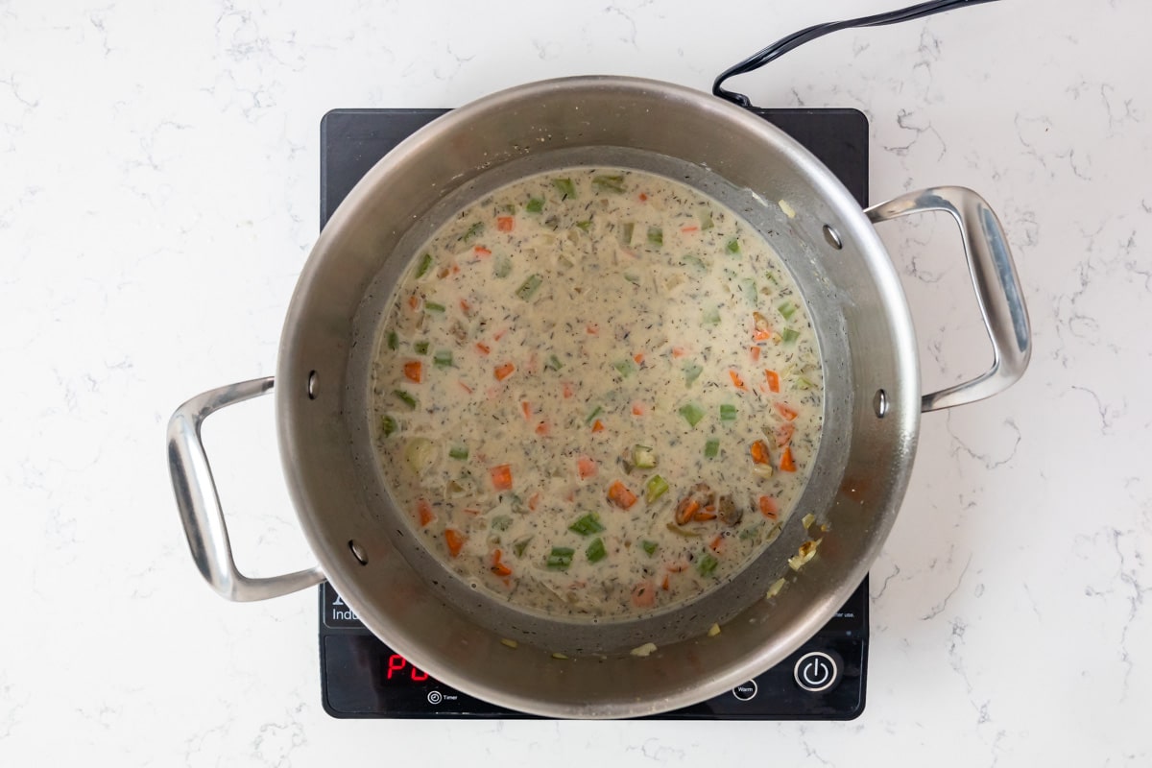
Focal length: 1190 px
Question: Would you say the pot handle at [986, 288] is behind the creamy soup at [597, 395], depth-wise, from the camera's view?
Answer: Nope

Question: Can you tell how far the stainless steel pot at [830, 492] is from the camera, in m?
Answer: Its depth is about 0.608 metres.

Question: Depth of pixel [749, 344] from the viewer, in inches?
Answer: About 24.5 inches from the camera.

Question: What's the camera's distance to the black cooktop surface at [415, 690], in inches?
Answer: 23.4 inches.

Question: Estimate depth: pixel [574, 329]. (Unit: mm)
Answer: Close to 615 millimetres.

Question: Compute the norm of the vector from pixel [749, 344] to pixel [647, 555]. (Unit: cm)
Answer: About 12.3 centimetres.

